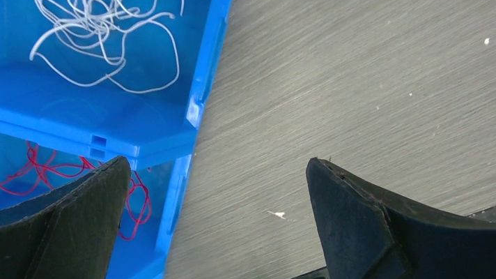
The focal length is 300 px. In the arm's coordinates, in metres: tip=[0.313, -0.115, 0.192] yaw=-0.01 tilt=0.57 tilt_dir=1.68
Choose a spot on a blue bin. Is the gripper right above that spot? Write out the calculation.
Blue bin: at (1, 94)
Where the gripper would land: (236, 90)
Offset right in the picture ≈ -0.187 m
Offset up in the picture ≈ 0.012 m
Picture right, in the arm's axes = (cos(yaw), sin(yaw)) = (cos(-0.01), sin(-0.01)) = (1.000, -0.010)
Picture up, in the arm's axes = (-sin(yaw), cos(yaw)) = (0.010, 1.000)
Move = offset right × picture right + offset up × picture up = -0.187 × (1.000, -0.010) + 0.012 × (0.010, 1.000) = (-0.187, 0.014) m
Target = tip + move = (0.313, -0.115) + (-0.187, 0.014) = (0.126, -0.101) m
Distance to move = √((-0.187)² + 0.014²) = 0.188 m
Lined up (within 0.02 m)? 0.188 ≥ 0.02, so no
